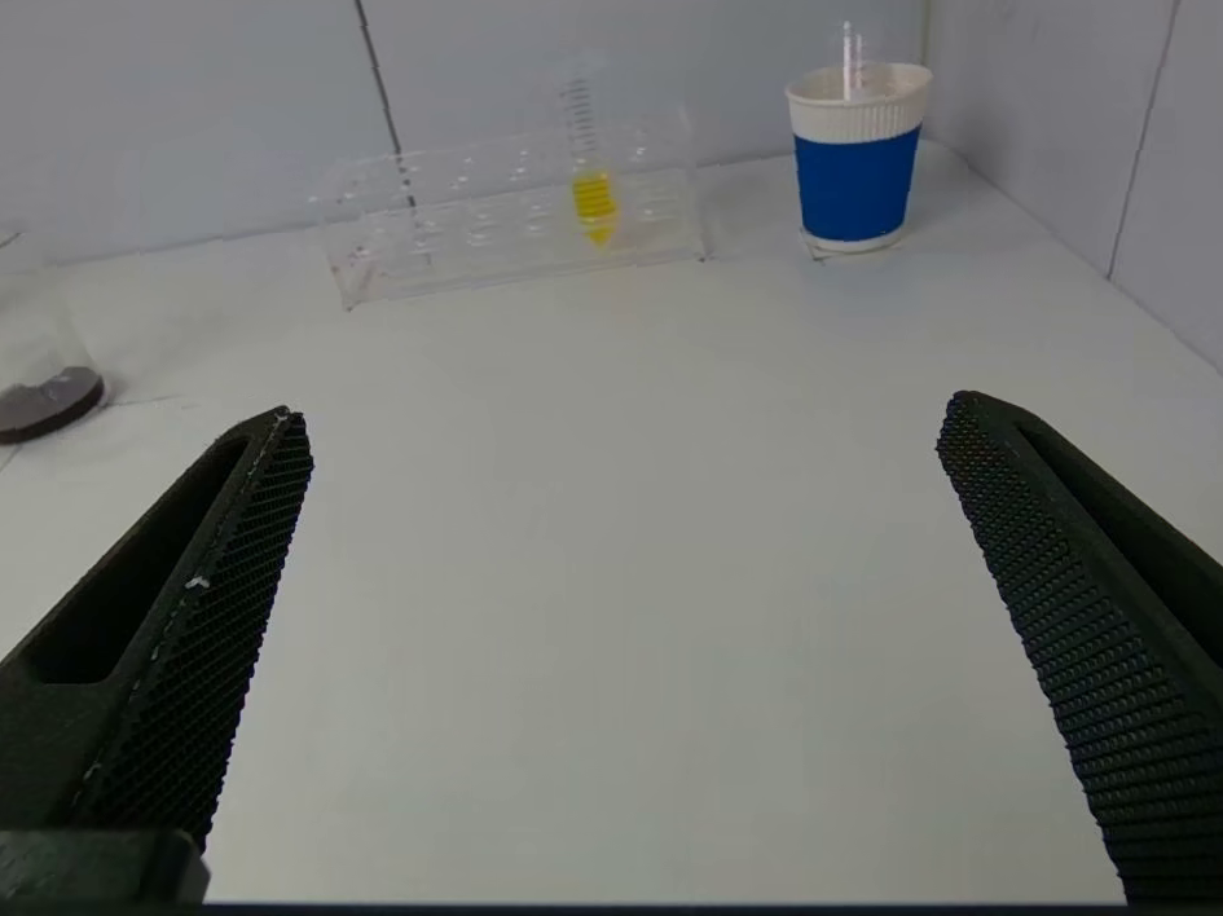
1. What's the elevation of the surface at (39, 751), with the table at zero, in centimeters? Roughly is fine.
Its height is 17 centimeters.
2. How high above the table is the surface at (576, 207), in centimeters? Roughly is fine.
Its height is 4 centimeters.
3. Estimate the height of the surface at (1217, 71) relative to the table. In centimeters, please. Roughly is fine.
It's 11 centimeters up.
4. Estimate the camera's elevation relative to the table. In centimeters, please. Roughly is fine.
The camera is at 22 centimeters.
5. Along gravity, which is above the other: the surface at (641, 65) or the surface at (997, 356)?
It's the surface at (641, 65).
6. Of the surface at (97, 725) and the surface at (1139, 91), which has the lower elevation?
The surface at (1139, 91) is lower.
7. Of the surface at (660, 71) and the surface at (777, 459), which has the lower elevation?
It's the surface at (777, 459).
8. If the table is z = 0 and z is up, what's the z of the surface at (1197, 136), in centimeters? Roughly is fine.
Its height is 8 centimeters.
